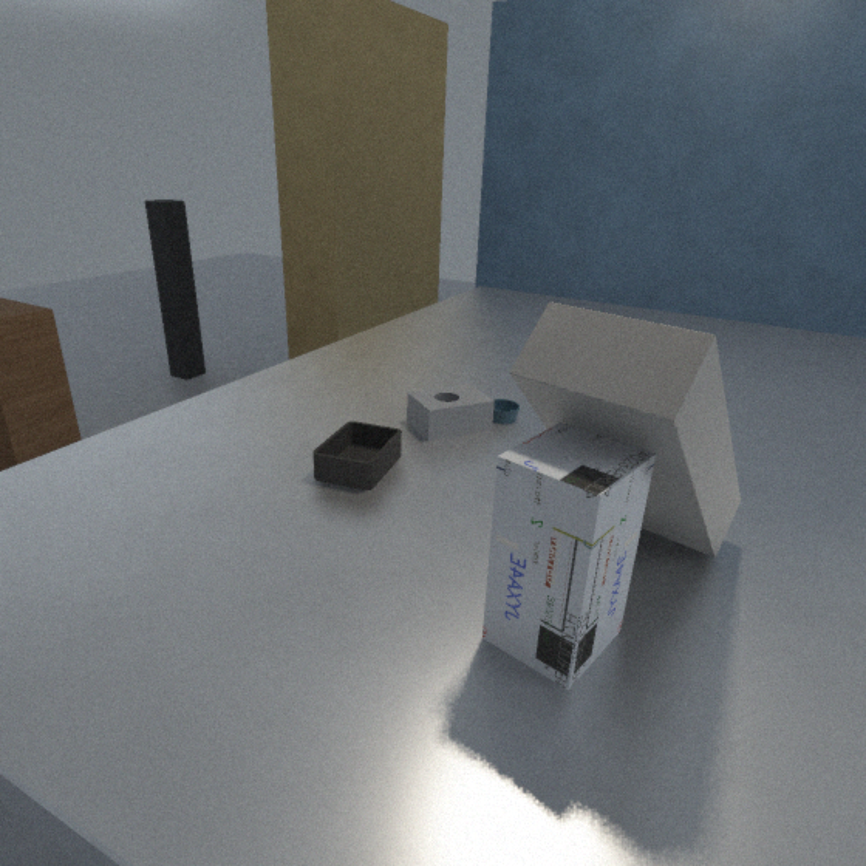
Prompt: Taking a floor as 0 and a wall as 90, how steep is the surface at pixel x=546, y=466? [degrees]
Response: 2 deg

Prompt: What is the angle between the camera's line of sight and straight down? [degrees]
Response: 66 deg

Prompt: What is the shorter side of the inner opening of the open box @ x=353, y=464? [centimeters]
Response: 4.9 centimetres

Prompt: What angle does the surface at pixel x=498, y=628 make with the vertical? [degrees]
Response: 0 deg

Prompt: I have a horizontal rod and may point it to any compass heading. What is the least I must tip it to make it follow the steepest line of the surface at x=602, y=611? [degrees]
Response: 90 deg

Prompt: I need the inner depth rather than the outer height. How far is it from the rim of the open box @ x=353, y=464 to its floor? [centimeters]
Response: 2.2 centimetres

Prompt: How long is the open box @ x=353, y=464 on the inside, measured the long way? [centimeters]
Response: 7.1 centimetres

